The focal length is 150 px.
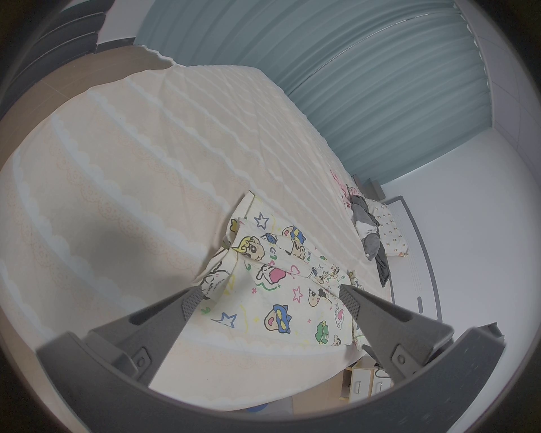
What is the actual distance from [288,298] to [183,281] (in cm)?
13.8

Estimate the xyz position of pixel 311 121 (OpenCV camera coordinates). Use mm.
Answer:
(411, -938, 1253)

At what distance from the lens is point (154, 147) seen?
5.88 inches

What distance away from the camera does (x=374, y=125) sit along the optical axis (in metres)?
1.146

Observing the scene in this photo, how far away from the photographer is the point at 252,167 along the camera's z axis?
0.274 m

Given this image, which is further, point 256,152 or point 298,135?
point 298,135

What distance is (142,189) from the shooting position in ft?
0.412

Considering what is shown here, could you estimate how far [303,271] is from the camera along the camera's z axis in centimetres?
21.3

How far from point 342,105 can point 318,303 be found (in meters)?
1.578

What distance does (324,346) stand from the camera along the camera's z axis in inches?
8.07

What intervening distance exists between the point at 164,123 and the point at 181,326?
0.838ft

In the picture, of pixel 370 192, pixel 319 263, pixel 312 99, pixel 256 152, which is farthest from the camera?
pixel 370 192

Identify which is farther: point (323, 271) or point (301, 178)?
point (301, 178)

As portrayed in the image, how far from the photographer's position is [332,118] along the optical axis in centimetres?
119.3

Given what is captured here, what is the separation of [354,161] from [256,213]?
1.845 metres

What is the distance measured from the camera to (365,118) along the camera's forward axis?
3.669 ft

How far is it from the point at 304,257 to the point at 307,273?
0.086ft

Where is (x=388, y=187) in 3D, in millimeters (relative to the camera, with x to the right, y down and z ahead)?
(1649, -397, 1651)

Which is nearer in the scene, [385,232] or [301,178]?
[301,178]

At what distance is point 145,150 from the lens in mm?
139

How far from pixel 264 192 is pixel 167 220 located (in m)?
0.174

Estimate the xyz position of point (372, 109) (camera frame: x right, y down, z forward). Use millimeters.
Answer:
(999, -1031, 1026)

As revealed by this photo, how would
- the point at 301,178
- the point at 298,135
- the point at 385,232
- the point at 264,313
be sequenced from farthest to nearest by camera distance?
the point at 385,232
the point at 298,135
the point at 301,178
the point at 264,313
